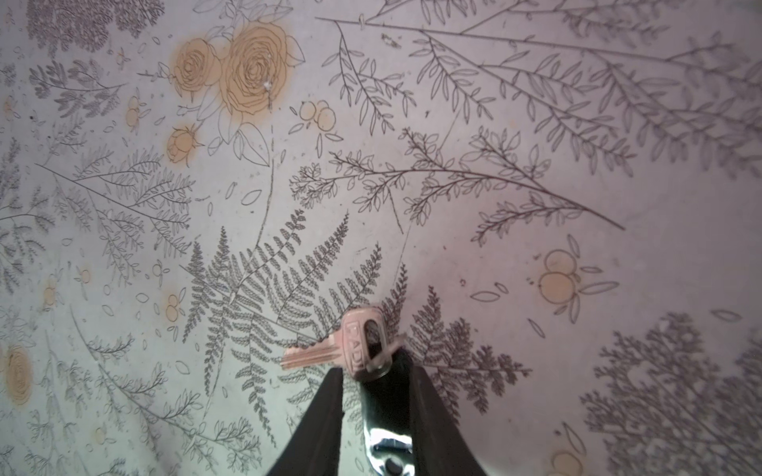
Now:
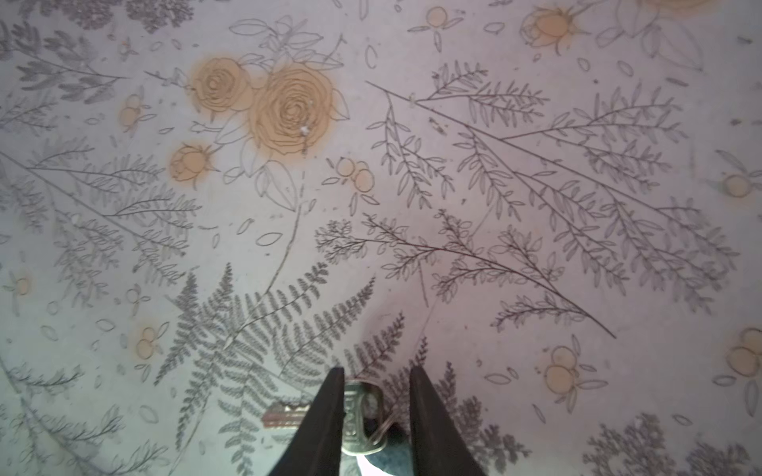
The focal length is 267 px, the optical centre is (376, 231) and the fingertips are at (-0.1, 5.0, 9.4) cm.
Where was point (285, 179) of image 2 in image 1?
[257, 138]
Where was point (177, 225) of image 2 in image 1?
[180, 202]
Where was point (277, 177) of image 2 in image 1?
[250, 138]
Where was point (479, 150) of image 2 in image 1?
[438, 52]
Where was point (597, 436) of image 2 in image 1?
[611, 345]
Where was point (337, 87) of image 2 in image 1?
[290, 32]
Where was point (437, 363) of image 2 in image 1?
[419, 289]
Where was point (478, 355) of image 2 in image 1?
[461, 274]
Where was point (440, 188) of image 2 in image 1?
[401, 106]
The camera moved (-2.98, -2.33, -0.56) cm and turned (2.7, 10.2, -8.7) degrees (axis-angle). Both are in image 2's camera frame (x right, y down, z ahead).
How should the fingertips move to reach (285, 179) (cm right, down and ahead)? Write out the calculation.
Match in image 1: (257, 138)
Lens distortion: small
Corrected for the turn = (257, 138) rotated by (-2.7, -10.2, 8.7) degrees = (214, 122)
Shift in x = 214 − 285 = -71 px
Pixels from centre = 214 − 376 = -162 px
Depth = (focal length × move right − pixels from centre × move ahead) / shift = (267 × (-2.98) − (-162) × (-0.56)) / (-71) = (-795.66 − 90.72) / (-71) = -886.38 / (-71) = 12.5 cm
Right of the camera = (x − centre x) × depth / focal length = (285 − 376) × 12.5 / 267 = -4.3 cm
Down from the camera = (y − centre y) × depth / focal length = (179 − 231) × 12.5 / 267 = -2.4 cm
From the fingertips = (right, down, depth) − fingertips = (-4.3, -2.4, 12.5) − (-0.1, 5.0, 9.4) = (-4.2, -7.4, 3.1) cm
If I closed now, would that point be between the fingertips? no
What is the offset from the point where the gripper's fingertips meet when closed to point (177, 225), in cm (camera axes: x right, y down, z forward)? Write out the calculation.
Match in image 1: (180, 202)
Lens distortion: small
Corrected for the turn = (180, 202) rotated by (-2.7, -10.2, 8.7) degrees = (104, 173)
Shift in x = 104 − 177 = -73 px
Pixels from centre = 104 − 376 = -272 px
Depth = (focal length × move right − pixels from centre × move ahead) / shift = (267 × (-2.98) − (-272) × (-0.56)) / (-73) = (-795.66 − 152.32) / (-73) = -947.98 / (-73) = 13.0 cm
Right of the camera = (x − centre x) × depth / focal length = (177 − 376) × 13.0 / 267 = -9.7 cm
Down from the camera = (y − centre y) × depth / focal length = (225 − 231) × 13.0 / 267 = -0.3 cm
From the fingertips = (right, down, depth) − fingertips = (-9.7, -0.3, 13.0) − (-0.1, 5.0, 9.4) = (-9.6, -5.3, 3.6) cm
If I closed now, would that point be between the fingertips? no
